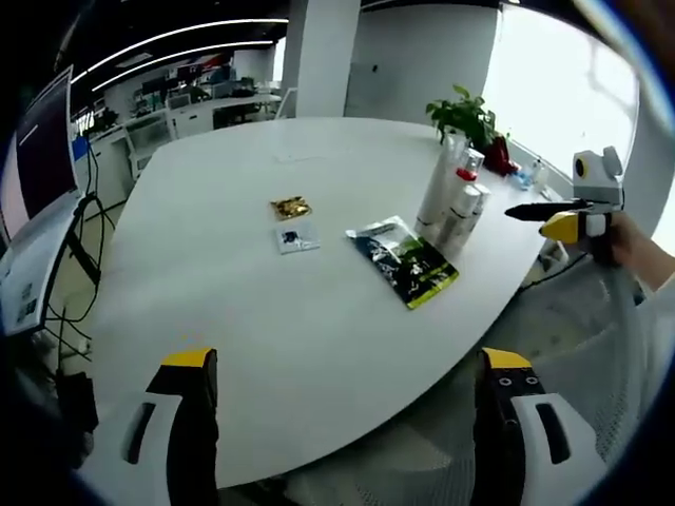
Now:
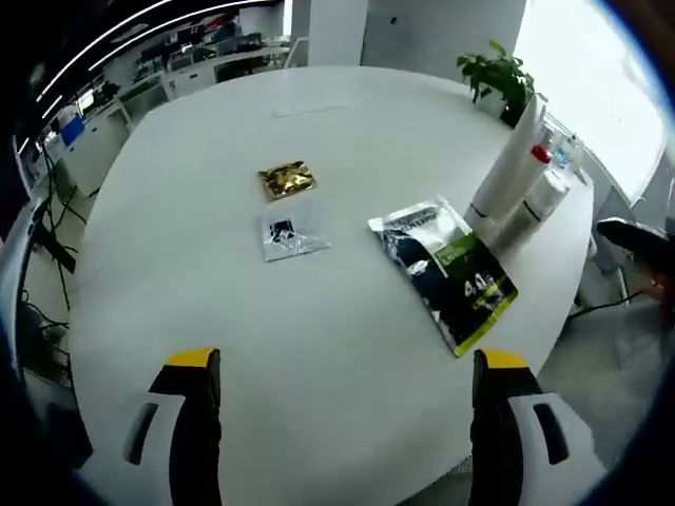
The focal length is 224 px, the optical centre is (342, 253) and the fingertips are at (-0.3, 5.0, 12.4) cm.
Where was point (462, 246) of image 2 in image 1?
[412, 245]
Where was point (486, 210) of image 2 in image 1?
[427, 219]
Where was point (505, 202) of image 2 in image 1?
[440, 212]
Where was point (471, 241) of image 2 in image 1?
[420, 243]
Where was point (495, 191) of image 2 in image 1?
[430, 204]
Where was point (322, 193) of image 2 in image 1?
[316, 217]
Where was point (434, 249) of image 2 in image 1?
[391, 247]
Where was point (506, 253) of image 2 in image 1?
[446, 246]
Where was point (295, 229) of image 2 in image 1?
[299, 236]
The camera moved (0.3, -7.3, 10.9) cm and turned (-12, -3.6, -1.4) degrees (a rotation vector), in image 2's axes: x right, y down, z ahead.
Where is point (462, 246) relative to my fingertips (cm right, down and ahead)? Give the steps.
Match in image 1: (412, 245)
Lens distortion: small
With the camera's turn undone = (412, 245) rotated by (12, 3.6, 1.4) degrees = (431, 198)
Parallax in y = 198 - 246 = -48 px
Pixels from centre = 198 - 253 = -55 px
Depth = (focal length * move down - pixels from centre * move ahead) / parallax = (224 * (-7.3) - (-55) * 10.9) / (-48) = (-1635.2 - (-599.5)) / (-48) = -1035.7 / (-48) = 21.6 cm
Right of the camera: about 12.8 cm
Down from the camera: about -0.8 cm
Offset = (right, down, depth) - fingertips = (12.8, -0.8, 21.6) - (-0.3, 5.0, 12.4) = (13.1, -5.8, 9.2) cm
Would closing now pinch that exact spot? no
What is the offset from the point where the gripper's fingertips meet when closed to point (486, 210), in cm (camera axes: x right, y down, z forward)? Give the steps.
Match in image 1: (427, 219)
Lens distortion: too large to triangulate
Depth by eye: about 20.6 cm
Right of the camera: about 15.8 cm
Down from the camera: about -4.7 cm
Offset = (right, down, depth) - fingertips = (15.8, -4.7, 20.6) - (-0.3, 5.0, 12.4) = (16.1, -9.7, 8.2) cm
Would closing now pinch that exact spot? no
